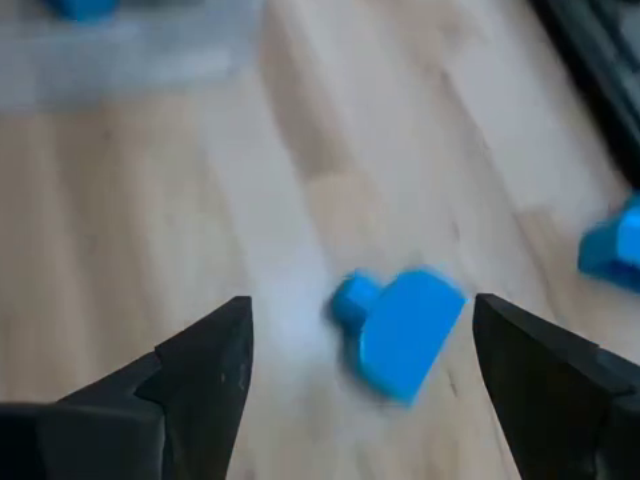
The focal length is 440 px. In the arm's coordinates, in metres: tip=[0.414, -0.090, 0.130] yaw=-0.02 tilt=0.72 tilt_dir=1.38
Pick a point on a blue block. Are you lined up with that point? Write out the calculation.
Blue block: pixel (399, 327)
Going straight down, the gripper lands at: (301, 360)
Offset right in the picture ≈ 0.045 m
Offset up in the picture ≈ 0.014 m
Picture right, in the arm's axes = (cos(yaw), sin(yaw)) = (cos(-0.02), sin(-0.02)) = (1.000, -0.020)
Picture up, in the arm's axes = (-sin(yaw), cos(yaw)) = (0.020, 1.000)
Move = offset right × picture right + offset up × picture up = 0.045 × (1.000, -0.020) + 0.014 × (0.020, 1.000) = (0.045, 0.013) m
New position = tip + move = (0.414, -0.090) + (0.045, 0.013) = (0.459, -0.077) m
Distance to move = √(0.045² + 0.013²) = 0.047 m
Lined up (within 0.02 m)? 0.047 ≥ 0.02, so no
